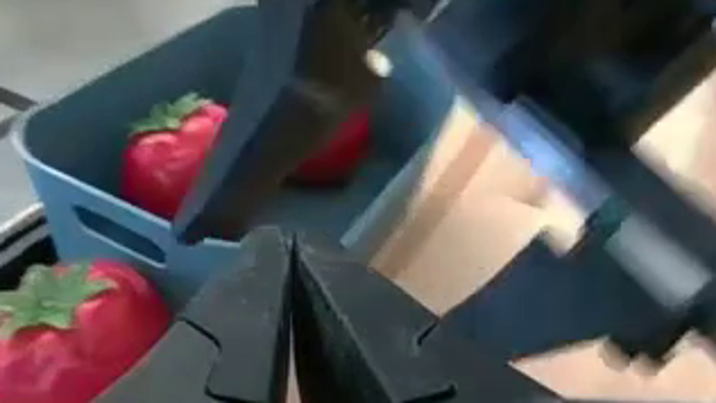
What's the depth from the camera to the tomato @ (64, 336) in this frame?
Approximately 234mm.
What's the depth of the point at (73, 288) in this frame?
Approximately 246mm.
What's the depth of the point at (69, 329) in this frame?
Approximately 235mm.
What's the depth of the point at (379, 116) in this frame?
Approximately 421mm.
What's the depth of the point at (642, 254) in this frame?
Approximately 149mm.
